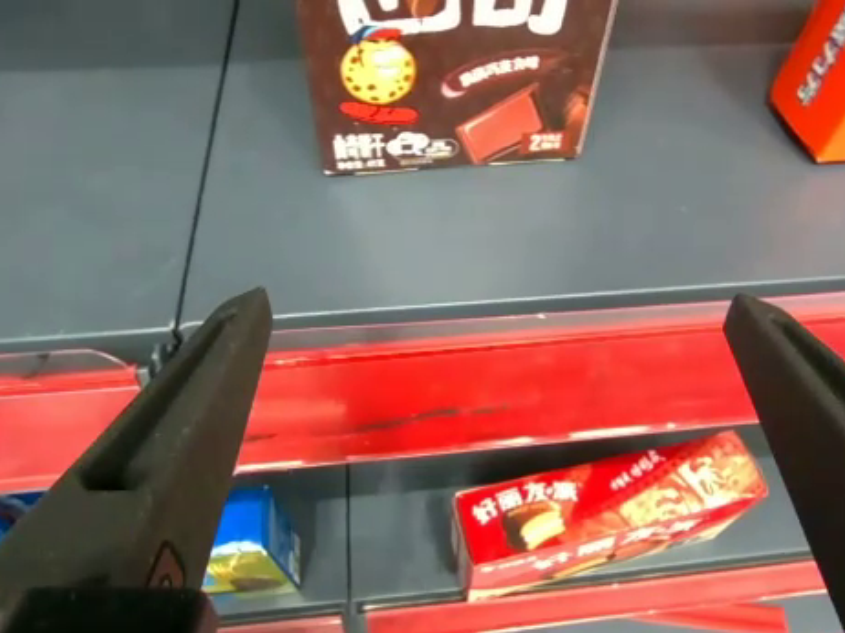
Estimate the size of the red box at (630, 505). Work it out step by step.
Physical size ≈ 24.7 cm
Edges: (455, 549), (759, 473)
Size in pixels = sqrt((759 - 455)^2 + (549 - 473)^2) = 313 px
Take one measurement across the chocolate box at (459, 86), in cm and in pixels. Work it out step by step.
Physical size ≈ 8.9 cm
Edges: (310, 86), (595, 86)
Size in pixels = 595 - 310 = 285 px
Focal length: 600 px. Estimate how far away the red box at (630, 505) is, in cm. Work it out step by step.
Distance = focal length * physical size / size in pixels = 600 * 24.7 / 313 = 47.3 cm
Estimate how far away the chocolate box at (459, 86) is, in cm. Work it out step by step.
Distance = focal length * physical size / size in pixels = 600 * 8.9 / 285 = 18.7 cm
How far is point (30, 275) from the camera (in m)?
0.184
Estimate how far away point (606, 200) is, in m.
0.205
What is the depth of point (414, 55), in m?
0.175
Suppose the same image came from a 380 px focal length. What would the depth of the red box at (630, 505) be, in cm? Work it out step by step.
Distance = focal length * physical size / size in pixels = 380 * 24.7 / 313 = 30.0 cm
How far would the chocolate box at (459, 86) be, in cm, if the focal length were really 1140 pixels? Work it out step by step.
Distance = focal length * physical size / size in pixels = 1140 * 8.9 / 285 = 35.6 cm
